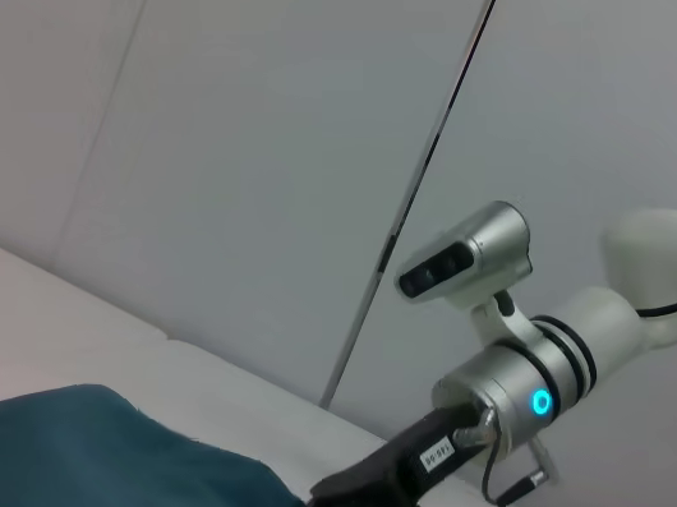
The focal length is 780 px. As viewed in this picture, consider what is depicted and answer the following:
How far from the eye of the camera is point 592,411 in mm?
757

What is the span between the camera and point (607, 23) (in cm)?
73.7

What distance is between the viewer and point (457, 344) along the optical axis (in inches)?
31.17

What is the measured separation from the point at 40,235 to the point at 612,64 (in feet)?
2.22

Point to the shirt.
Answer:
(79,474)

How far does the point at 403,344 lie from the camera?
81.0cm

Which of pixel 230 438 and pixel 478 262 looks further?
pixel 230 438

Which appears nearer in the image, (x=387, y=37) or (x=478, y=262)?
(x=478, y=262)

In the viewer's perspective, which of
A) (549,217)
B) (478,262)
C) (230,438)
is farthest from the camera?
(549,217)

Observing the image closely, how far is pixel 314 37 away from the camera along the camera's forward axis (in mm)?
836

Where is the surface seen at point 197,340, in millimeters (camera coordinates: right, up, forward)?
(-162, -100, 886)

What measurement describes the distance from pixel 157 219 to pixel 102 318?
13.7cm

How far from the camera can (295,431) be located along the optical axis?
72.8cm

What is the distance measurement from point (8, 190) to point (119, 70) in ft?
0.70

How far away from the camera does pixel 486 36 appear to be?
2.536 feet

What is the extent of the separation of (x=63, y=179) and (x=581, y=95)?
23.70 inches

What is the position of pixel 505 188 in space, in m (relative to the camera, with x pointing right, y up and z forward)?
(0.163, 0.064, 0.770)

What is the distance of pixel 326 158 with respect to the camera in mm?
834
